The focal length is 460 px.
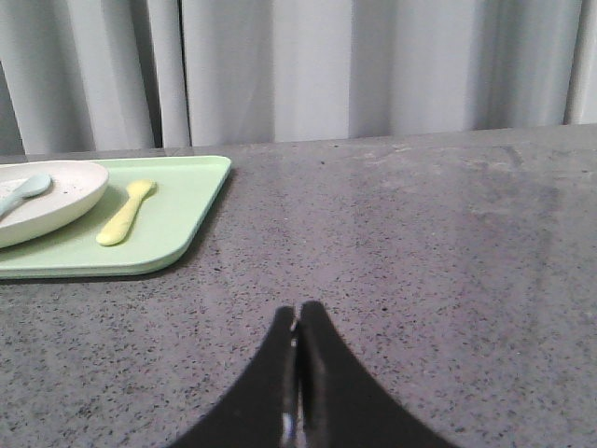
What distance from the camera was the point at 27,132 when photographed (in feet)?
2.206

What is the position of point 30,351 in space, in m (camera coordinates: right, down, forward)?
(-0.150, 0.078, 0.262)

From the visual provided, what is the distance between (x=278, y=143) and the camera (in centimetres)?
65.4

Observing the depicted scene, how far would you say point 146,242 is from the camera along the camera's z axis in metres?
0.376

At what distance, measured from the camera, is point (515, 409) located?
20.5 centimetres

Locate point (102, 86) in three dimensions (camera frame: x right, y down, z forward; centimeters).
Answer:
(-26.9, -17.6, 64.4)

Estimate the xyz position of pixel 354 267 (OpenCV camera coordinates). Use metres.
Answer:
(0.041, 0.039, 0.326)

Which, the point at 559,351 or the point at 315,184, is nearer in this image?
the point at 559,351

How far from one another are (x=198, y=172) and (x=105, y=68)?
225 mm

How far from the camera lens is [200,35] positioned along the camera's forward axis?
2.003 ft

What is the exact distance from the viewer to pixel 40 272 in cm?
32.5

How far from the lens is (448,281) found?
0.992 feet

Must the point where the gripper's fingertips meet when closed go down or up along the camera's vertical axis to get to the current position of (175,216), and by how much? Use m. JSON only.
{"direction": "up", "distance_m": 0.029}

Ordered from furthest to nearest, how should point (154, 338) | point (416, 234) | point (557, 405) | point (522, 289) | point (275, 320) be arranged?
point (416, 234) > point (522, 289) > point (154, 338) > point (557, 405) > point (275, 320)

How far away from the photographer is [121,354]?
0.255 meters

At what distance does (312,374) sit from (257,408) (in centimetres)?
1.4

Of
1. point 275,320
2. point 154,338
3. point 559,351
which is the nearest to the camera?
point 275,320

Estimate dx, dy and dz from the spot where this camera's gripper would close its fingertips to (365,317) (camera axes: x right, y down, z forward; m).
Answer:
(0.038, 0.030, 0.154)

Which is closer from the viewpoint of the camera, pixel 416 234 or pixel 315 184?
pixel 416 234

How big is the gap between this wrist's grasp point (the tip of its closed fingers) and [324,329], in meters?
0.020

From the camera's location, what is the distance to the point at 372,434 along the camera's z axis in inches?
2.47

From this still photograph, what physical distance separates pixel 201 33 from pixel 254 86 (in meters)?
0.096

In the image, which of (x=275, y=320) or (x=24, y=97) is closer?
(x=275, y=320)

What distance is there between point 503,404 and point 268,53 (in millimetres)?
535

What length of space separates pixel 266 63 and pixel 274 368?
60.1cm

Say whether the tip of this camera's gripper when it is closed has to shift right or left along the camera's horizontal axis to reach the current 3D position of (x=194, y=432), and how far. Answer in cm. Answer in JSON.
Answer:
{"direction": "left", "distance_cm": 1.7}

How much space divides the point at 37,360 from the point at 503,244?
0.315 meters
